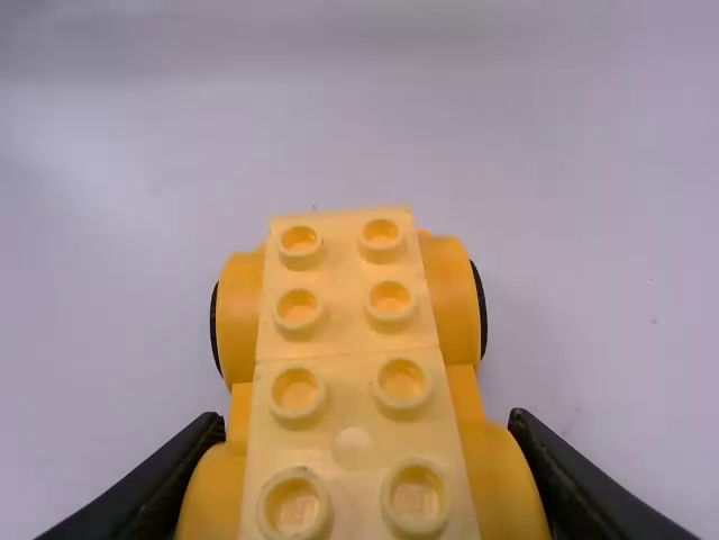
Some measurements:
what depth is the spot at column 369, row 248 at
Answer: 8.1 centimetres
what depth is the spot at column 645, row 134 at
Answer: 17.4 centimetres
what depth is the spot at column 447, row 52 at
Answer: 22.5 centimetres
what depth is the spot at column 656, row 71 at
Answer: 20.5 centimetres
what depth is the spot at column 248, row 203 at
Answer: 15.8 centimetres
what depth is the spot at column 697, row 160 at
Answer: 16.3 centimetres
